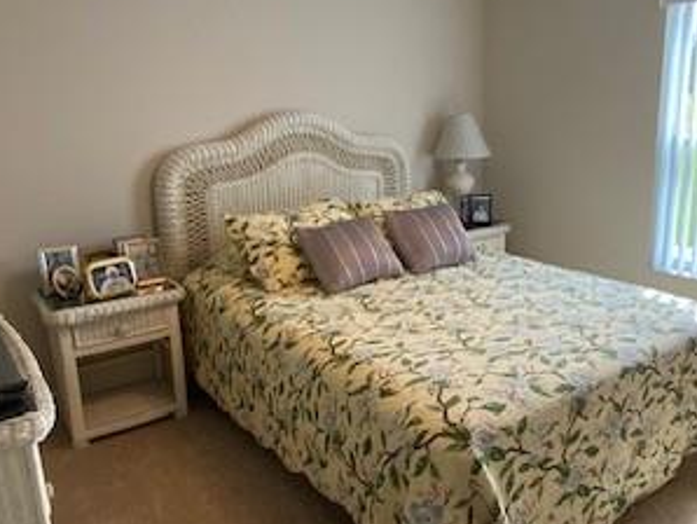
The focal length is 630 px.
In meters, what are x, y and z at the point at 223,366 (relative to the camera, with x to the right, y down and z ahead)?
(-0.49, 0.42, 2.78)

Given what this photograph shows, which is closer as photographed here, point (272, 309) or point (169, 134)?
point (272, 309)

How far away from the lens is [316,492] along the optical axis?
2.36 m

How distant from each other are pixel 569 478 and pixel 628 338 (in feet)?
1.80

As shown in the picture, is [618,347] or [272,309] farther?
[272,309]

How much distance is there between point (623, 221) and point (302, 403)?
218 centimetres

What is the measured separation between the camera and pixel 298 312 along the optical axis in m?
2.51

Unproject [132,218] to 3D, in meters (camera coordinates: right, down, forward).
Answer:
(-0.97, -0.22, 3.12)

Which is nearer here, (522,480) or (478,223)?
(522,480)

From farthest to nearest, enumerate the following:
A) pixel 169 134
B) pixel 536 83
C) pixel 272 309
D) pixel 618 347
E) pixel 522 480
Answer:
1. pixel 536 83
2. pixel 169 134
3. pixel 272 309
4. pixel 618 347
5. pixel 522 480

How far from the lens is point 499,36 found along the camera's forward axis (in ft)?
12.7

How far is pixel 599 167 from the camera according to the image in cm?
343

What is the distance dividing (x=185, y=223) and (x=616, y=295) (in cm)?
201

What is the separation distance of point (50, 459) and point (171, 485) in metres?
0.58

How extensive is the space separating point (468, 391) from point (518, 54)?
2710 mm

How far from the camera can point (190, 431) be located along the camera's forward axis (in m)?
2.92

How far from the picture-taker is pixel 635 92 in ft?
10.4

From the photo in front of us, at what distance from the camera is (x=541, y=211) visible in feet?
12.6

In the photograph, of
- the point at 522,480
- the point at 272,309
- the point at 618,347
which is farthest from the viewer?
the point at 272,309

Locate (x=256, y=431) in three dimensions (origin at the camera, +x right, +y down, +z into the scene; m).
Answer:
(-0.33, 0.65, 2.57)

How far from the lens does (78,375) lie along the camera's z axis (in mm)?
3013

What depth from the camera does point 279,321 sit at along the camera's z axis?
2.45 meters

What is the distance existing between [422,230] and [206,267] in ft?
3.39
